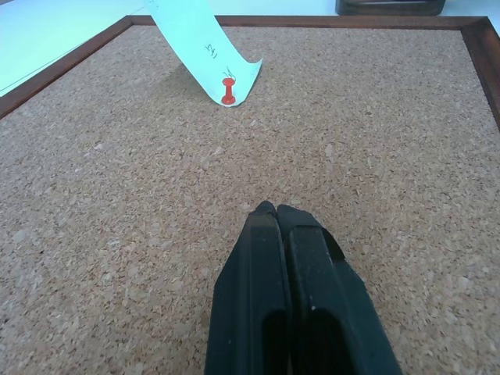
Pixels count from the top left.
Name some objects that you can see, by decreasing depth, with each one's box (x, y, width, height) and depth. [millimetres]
1. red push pin: [222, 77, 14, 28]; 165 mm
2. light green paper note: [145, 0, 117, 107]; 162 mm
3. brown cork board: [0, 26, 500, 348]; 127 mm

